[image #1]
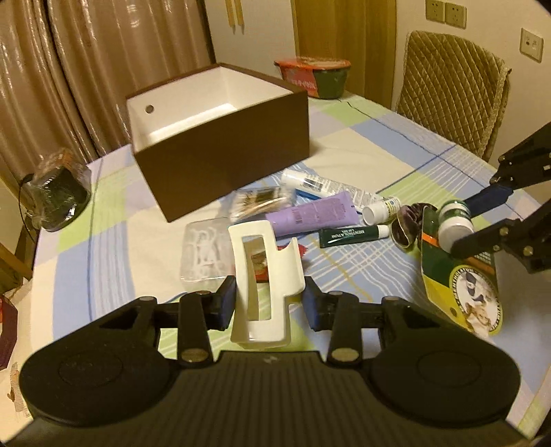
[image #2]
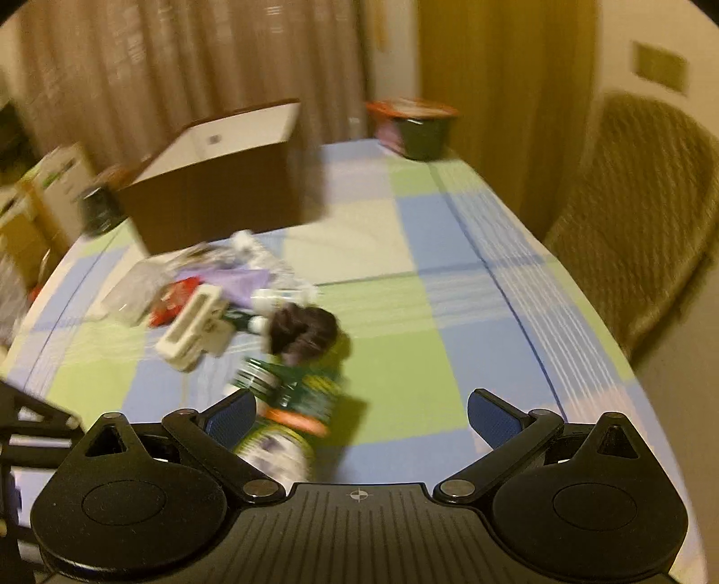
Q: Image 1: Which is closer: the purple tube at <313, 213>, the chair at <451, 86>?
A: The purple tube.
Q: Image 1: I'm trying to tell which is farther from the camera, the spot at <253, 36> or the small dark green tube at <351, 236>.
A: The spot at <253, 36>.
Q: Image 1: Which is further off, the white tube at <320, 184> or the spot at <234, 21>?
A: The spot at <234, 21>.
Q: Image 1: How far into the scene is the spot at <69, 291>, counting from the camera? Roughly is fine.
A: Approximately 26cm.
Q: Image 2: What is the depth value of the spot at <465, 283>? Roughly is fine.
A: Approximately 31cm.
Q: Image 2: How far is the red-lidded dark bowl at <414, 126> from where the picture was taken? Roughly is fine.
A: Approximately 48cm.
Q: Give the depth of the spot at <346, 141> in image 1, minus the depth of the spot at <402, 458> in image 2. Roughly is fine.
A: 22cm.
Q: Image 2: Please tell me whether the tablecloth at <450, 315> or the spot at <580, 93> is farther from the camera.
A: The spot at <580, 93>.
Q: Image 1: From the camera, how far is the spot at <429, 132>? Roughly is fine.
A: Approximately 43cm.
